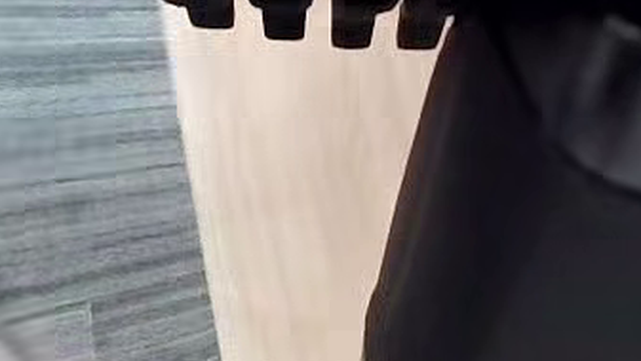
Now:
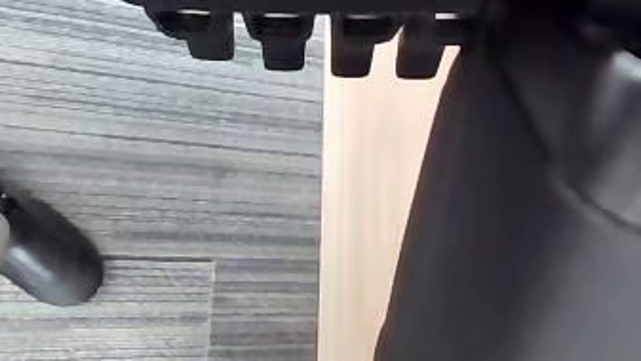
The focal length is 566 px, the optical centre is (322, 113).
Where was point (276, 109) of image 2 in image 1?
[127, 123]
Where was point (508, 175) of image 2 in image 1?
on the gripper
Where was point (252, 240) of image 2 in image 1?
[126, 269]
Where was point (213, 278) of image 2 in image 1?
[91, 321]
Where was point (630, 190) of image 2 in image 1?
moved
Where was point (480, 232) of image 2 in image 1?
on the gripper
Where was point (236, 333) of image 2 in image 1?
out of view
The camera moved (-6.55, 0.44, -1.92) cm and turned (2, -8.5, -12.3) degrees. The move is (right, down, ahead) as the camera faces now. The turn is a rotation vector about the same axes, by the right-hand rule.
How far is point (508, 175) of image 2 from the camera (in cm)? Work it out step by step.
Same point in image 1: it moves with the camera, so can't triangulate
Estimated depth ≈ 5.7 cm
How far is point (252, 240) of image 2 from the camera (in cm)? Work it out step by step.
Same point in image 1: (126, 269)
Lens distortion: small
Corrected for the turn = (126, 269) rotated by (-2, 8.5, 12.3) degrees = (185, 248)
Disparity in x = 185 - 252 = -67 px
Pixels from centre = 185 - 322 = -137 px
Depth = (focal length * move right - pixels from centre * move ahead) / disparity = (566 * (-6.55) - (-137) * (-1.92)) / (-67) = (-3707.3 - 263.04) / (-67) = -3970.34 / (-67) = 59.3 cm
